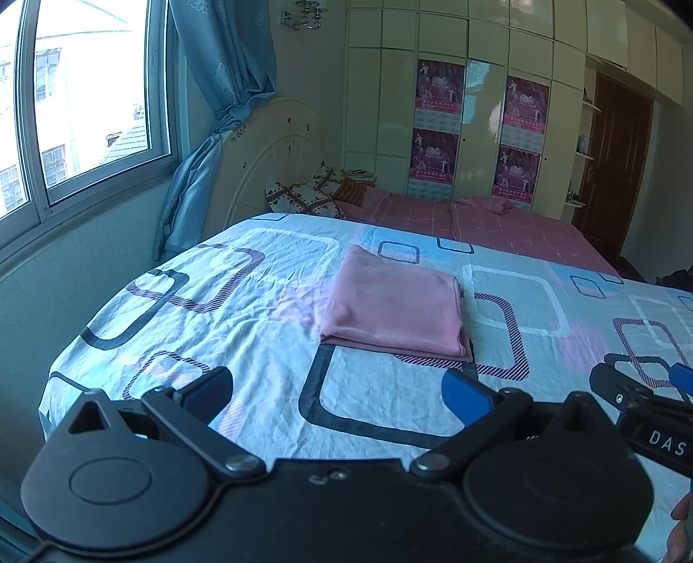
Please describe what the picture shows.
The picture shows a bedroom in which a gripper faces a folded pink cloth lying on a patterned white surface, with a bed and tall cream cabinets behind it.
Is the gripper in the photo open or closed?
The gripper is open.
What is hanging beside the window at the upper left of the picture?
A blue curtain.
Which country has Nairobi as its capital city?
Kenya.
Range to the bed sheet @ 243,312?
56.0 centimetres
